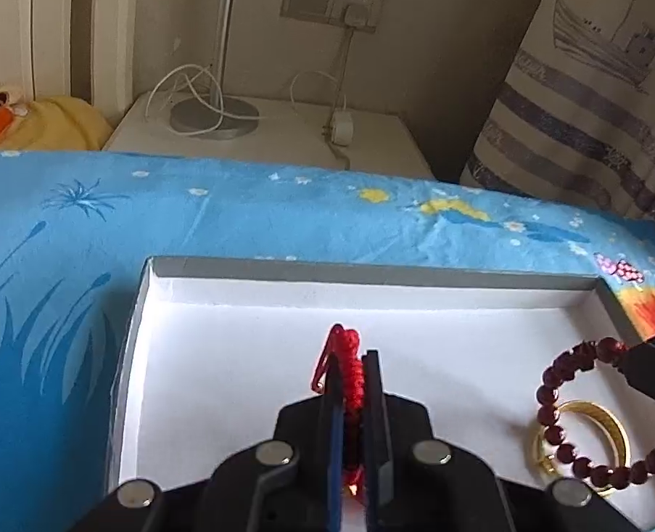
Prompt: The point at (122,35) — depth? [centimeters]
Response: 64.2

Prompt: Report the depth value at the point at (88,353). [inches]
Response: 7.8

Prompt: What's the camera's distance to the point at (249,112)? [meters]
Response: 0.722

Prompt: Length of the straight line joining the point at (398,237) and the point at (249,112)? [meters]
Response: 0.509

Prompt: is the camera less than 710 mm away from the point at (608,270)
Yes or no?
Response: Yes.

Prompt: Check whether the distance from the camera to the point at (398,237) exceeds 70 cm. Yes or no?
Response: No.

